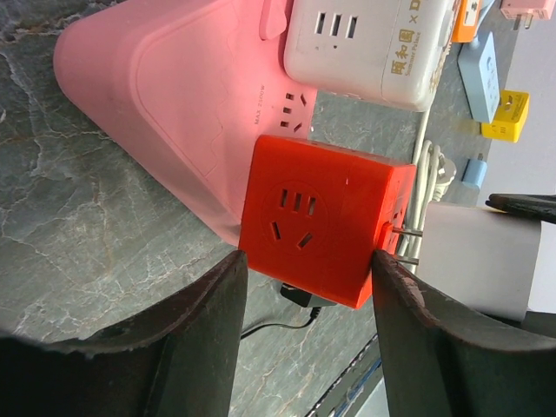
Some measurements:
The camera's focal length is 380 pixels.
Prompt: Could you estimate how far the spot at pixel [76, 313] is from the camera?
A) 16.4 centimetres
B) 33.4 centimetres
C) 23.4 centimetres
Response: A) 16.4 centimetres

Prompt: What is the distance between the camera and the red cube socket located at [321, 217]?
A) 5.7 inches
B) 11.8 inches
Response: A) 5.7 inches

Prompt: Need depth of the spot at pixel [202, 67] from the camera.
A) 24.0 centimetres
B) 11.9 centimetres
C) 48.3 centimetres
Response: B) 11.9 centimetres

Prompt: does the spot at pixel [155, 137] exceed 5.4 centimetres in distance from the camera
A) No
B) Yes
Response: B) Yes

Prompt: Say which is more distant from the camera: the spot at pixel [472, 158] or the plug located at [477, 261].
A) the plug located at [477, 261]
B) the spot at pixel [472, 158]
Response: B) the spot at pixel [472, 158]

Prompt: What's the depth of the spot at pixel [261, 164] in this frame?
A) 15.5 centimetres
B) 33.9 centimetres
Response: A) 15.5 centimetres

